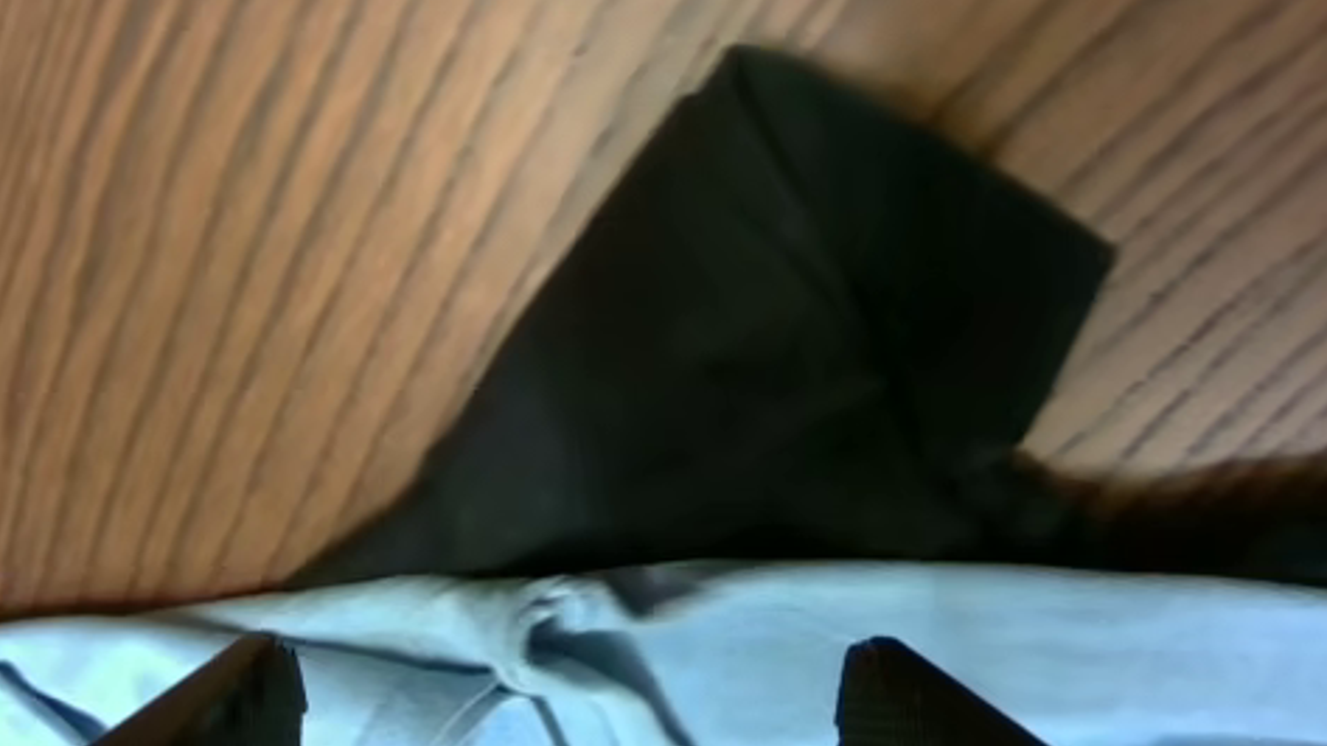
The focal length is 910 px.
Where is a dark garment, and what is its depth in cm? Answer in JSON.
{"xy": [803, 354], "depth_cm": 15.8}
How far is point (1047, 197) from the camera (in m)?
0.141
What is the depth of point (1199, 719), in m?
0.153
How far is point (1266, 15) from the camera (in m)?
0.126
